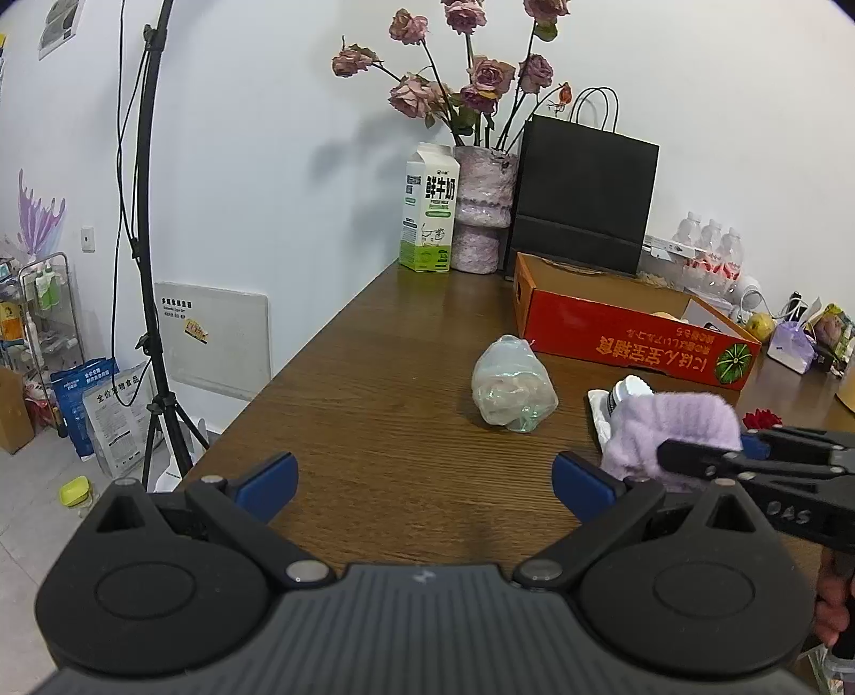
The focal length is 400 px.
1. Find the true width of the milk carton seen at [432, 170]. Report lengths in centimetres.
9.2
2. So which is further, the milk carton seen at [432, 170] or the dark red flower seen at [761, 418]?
milk carton
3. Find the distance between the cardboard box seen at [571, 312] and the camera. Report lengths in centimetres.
41.0
